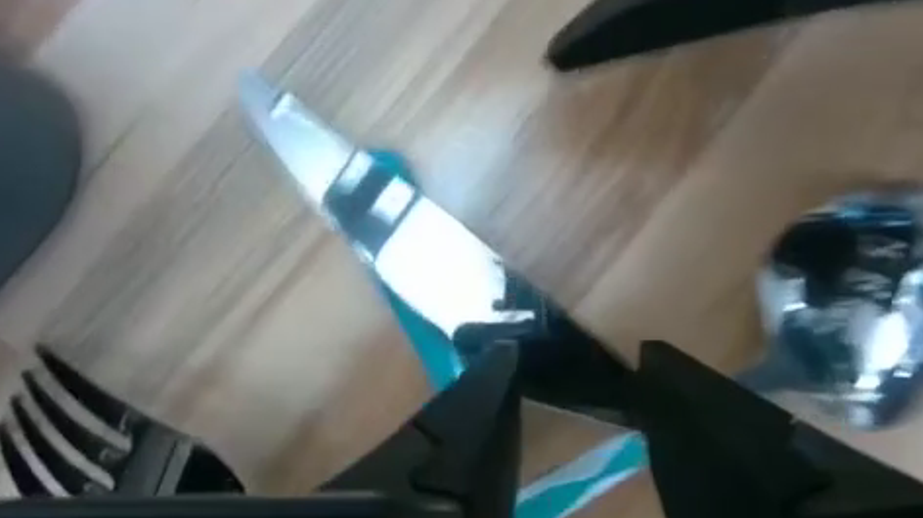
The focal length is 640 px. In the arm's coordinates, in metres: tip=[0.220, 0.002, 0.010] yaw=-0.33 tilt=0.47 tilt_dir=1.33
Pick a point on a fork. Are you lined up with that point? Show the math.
Fork: at (83, 448)
Where the gripper would land: (578, 367)
Offset right in the image ≈ -0.096 m
Offset up in the image ≈ -0.016 m
Image right, in the arm's axes = (cos(yaw), sin(yaw)) = (cos(-0.33), sin(-0.33)) = (0.946, -0.324)
Image up, in the arm's axes = (-sin(yaw), cos(yaw)) = (0.324, 0.946)
Move = offset right · image right + offset up · image up = -0.096 · (0.946, -0.324) + (-0.016) · (0.324, 0.946) = (-0.096, 0.016) m
Target = tip + move = (0.220, 0.002) + (-0.096, 0.016) = (0.124, 0.018) m
Length of the move = √((-0.096)² + 0.016²) = 0.097 m
Lined up (within 0.02 m)? 0.097 ≥ 0.02, so no
